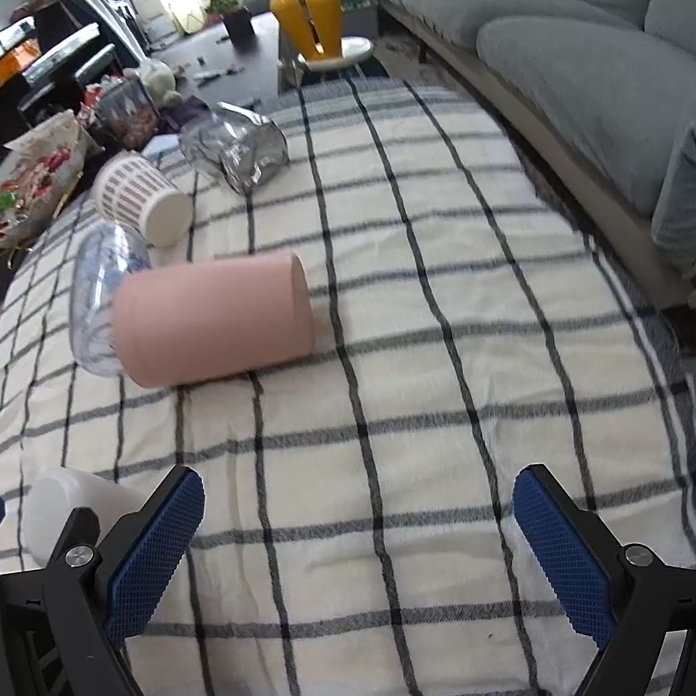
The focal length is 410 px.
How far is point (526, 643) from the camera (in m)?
0.148
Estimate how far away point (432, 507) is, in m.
0.191
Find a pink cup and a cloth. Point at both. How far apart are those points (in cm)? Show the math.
Pink cup: at (213, 318), depth ≈ 20.3 cm
Cloth: at (483, 342), depth ≈ 22.7 cm
Gap in the image plane ≈ 14.7 cm
Depth gap = 22.7 - 20.3 = 2.4 cm
Distance = sqrt(gap in the image plane^2 + depth gap^2) = sqrt(14.7^2 + 2.4^2) = 14.9 cm
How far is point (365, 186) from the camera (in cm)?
31.1
